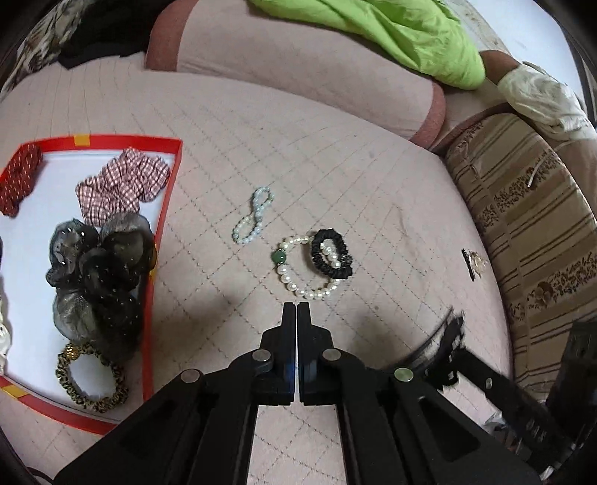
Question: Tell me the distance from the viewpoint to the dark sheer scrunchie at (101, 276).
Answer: 9.3 cm

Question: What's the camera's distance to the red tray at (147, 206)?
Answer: 17.5 cm

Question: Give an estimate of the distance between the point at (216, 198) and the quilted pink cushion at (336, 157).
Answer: 19.9 cm

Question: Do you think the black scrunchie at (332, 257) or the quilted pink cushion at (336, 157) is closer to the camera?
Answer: the black scrunchie

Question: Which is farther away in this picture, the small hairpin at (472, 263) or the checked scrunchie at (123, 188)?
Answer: the small hairpin

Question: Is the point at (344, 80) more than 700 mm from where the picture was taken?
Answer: no

